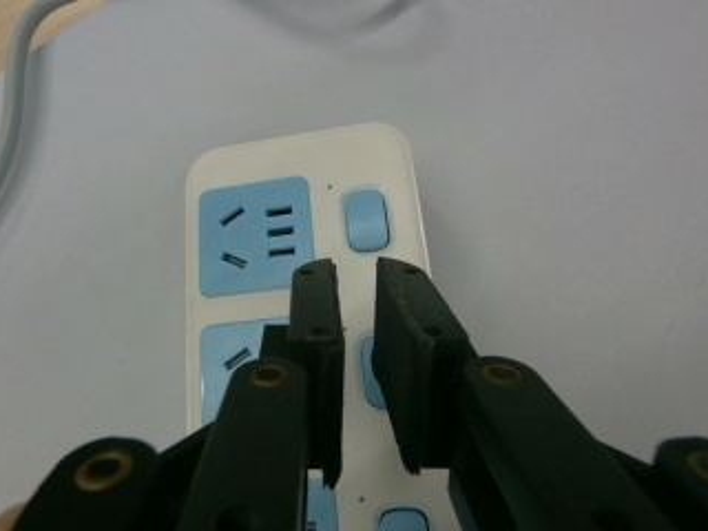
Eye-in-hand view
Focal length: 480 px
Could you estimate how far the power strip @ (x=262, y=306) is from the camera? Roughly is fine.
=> 13 cm.
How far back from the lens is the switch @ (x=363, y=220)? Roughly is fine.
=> 14 cm.
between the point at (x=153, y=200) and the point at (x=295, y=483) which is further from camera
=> The point at (x=153, y=200).
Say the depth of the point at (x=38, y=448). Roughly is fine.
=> 16 cm.
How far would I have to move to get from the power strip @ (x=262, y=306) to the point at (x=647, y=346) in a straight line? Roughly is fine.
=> 12 cm.
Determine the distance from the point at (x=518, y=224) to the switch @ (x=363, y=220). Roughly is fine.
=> 6 cm.
